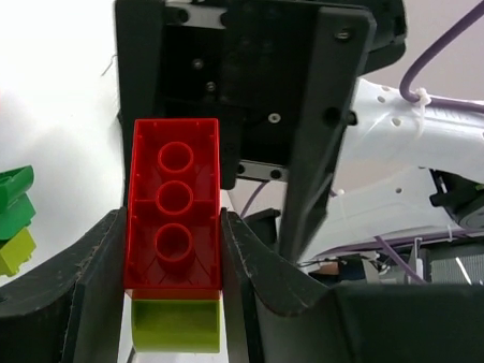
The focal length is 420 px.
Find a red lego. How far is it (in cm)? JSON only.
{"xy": [172, 240], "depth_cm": 13.9}
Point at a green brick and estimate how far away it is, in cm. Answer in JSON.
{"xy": [164, 325], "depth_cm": 13.6}
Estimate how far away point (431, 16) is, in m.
0.676
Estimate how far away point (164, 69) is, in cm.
19.9
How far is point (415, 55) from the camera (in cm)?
70.4
